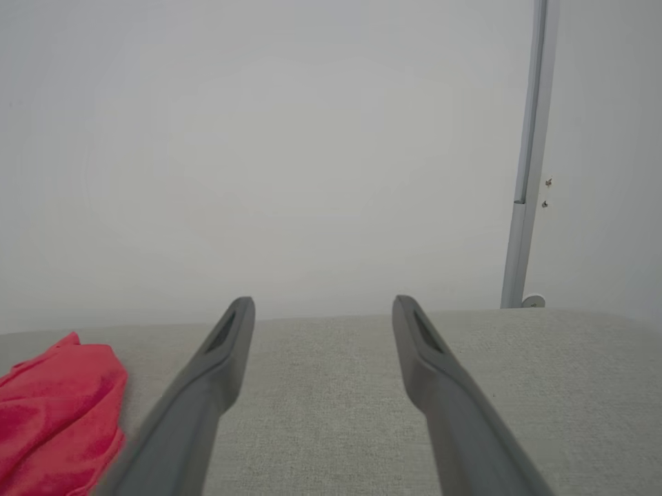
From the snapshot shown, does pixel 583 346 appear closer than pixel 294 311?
Yes

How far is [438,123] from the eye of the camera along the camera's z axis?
51.9 cm

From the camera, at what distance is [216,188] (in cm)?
55.5

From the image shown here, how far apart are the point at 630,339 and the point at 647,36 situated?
450 mm

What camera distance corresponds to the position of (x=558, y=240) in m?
0.622

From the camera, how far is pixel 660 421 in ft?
0.908

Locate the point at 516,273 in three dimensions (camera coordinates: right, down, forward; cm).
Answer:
(33.9, 4.6, 63.6)

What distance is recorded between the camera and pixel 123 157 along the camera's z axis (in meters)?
0.537

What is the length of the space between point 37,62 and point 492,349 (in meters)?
0.748

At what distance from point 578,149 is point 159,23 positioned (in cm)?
67.5

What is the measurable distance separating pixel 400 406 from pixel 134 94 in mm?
558

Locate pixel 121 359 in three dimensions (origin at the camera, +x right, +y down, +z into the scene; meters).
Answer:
(-0.257, 0.138, 0.406)

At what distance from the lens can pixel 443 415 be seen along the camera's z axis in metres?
0.072

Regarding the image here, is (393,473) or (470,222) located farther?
(470,222)

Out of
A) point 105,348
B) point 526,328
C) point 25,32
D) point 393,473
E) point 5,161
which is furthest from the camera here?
point 5,161

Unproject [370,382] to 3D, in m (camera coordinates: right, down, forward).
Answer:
(0.039, 0.132, 0.337)

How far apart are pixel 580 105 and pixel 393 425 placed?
56.0cm

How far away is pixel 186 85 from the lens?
50.0 cm

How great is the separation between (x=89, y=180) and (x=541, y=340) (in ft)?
2.283

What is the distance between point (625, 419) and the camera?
28.2 centimetres

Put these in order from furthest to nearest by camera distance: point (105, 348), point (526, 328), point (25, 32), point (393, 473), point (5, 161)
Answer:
point (5, 161) → point (25, 32) → point (526, 328) → point (105, 348) → point (393, 473)

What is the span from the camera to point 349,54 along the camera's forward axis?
1.594 ft

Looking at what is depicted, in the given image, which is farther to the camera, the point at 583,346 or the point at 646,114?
the point at 646,114
